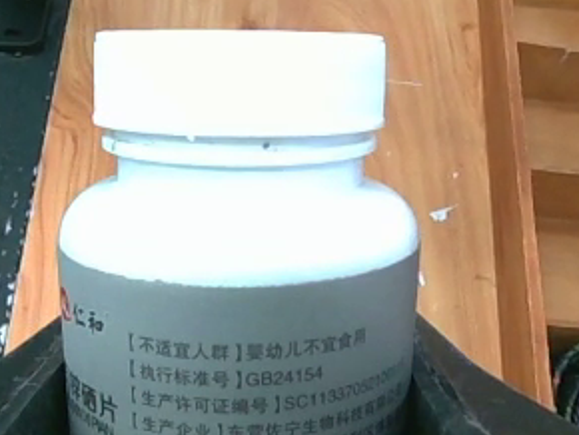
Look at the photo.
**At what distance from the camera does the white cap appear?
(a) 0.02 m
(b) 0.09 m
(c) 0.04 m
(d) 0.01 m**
(b) 0.09 m

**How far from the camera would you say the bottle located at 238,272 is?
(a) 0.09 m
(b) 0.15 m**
(a) 0.09 m

